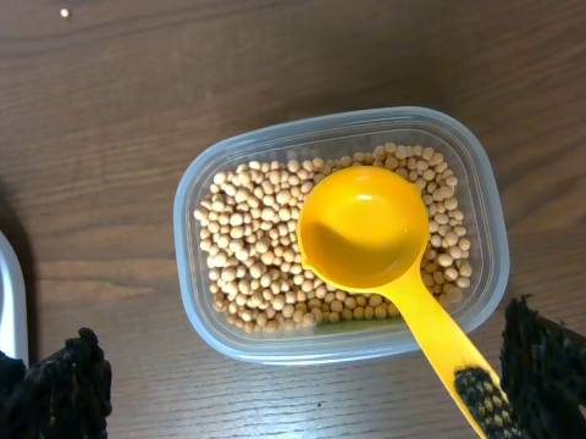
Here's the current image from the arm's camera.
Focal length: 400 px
Query: Could you tell me how far to the left or right the yellow scoop is from the fingers?
(A) left by 3.8 cm (B) right by 3.8 cm
Result: B
Query: How far ahead of the fingertips is the yellow scoop, measured along the gripper's pointing direction?
(A) 25.1 cm (B) 11.9 cm
Result: B
